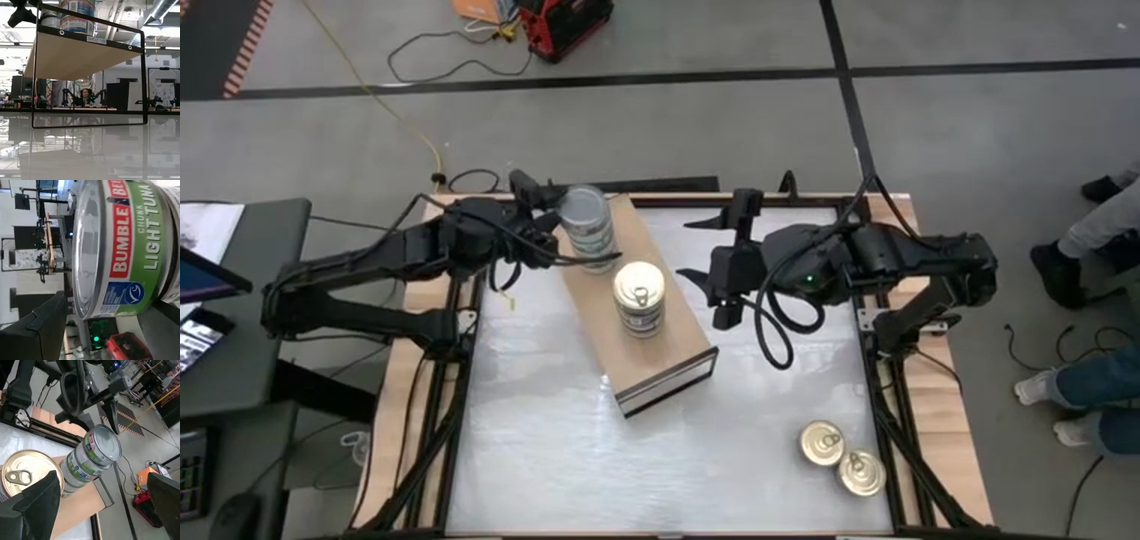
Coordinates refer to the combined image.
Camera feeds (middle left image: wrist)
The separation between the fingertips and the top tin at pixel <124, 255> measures 4cm.
